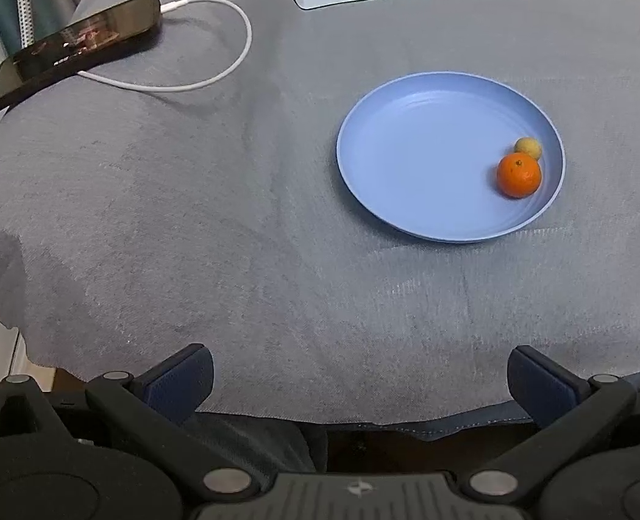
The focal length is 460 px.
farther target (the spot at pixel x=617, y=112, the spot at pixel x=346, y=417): spot at pixel x=617, y=112
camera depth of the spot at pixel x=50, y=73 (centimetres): 28.4
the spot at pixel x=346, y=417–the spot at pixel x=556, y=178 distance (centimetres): 25.5
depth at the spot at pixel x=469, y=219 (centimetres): 35.3
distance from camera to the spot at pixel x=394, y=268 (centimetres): 35.0
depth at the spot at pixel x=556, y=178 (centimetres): 33.8
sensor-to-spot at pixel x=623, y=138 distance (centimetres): 36.7
